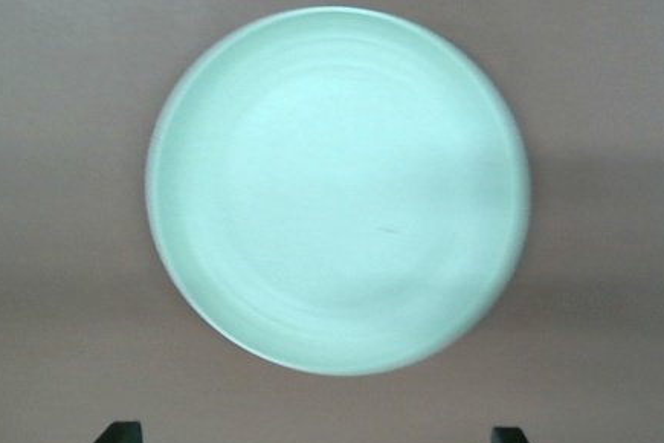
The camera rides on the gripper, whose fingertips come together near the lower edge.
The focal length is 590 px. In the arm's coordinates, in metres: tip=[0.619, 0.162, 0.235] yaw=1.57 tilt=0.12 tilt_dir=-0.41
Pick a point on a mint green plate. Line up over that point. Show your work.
Mint green plate: pixel (338, 197)
Where the gripper would land: (357, 235)
Error right in the image ≈ -0.013 m
Error up in the image ≈ 0.025 m
Image right, in the arm's axes = (cos(yaw), sin(yaw)) = (cos(1.57), sin(1.57)) = (0.001, 1.000)
Image up, in the arm's axes = (-sin(yaw), cos(yaw)) = (-1.000, 0.001)
Move = error right × image right + error up × image up = -0.013 × (0.001, 1.000) + 0.025 × (-1.000, 0.001) = (-0.025, -0.013) m
Goal = tip + move = (0.619, 0.162) + (-0.025, -0.013) = (0.594, 0.149) m
Length of the move = √((-0.025)² + (-0.013)²) = 0.028 m
Lined up already (within 0.02 m)? 0.028 ≥ 0.02, so no
